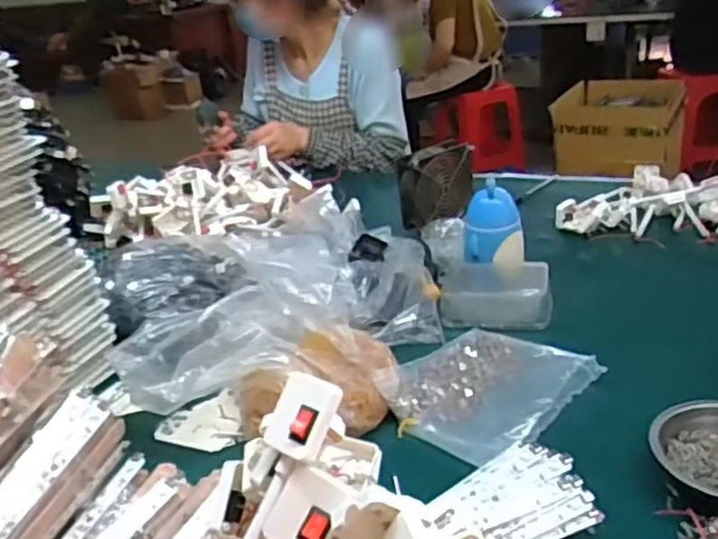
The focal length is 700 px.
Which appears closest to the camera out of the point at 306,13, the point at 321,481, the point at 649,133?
the point at 321,481

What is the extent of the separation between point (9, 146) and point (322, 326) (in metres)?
0.372

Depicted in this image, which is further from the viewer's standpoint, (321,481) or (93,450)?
(93,450)

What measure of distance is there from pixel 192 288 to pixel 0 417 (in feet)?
1.279

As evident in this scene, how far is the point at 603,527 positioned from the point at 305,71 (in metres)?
1.147

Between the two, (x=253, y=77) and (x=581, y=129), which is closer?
(x=253, y=77)

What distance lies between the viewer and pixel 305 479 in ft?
1.324

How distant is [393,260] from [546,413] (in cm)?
36.0

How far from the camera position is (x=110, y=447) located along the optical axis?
60.5 cm

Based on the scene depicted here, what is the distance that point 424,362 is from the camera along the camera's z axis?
79.8cm

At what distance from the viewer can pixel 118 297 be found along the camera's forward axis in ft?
2.985

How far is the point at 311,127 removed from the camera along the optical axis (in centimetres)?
151.6

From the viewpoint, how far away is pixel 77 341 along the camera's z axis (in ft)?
2.731

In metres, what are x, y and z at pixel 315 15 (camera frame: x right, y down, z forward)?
(-0.088, -0.509, 1.411)

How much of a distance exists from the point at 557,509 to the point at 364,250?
22.95 inches

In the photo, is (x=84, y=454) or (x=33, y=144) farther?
(x=33, y=144)

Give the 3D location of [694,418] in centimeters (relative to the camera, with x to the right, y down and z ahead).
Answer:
(29.6, 13.1, 62.0)

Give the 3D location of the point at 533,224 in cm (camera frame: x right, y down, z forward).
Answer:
(28.8, -7.4, 116.3)

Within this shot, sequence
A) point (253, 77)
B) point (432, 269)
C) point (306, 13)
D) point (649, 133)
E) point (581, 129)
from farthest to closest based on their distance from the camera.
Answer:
point (581, 129)
point (649, 133)
point (253, 77)
point (306, 13)
point (432, 269)

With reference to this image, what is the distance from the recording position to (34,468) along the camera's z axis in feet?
1.795

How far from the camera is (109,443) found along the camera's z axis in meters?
0.605

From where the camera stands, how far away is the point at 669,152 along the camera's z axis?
2.144 metres

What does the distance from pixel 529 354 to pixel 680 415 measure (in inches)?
7.73
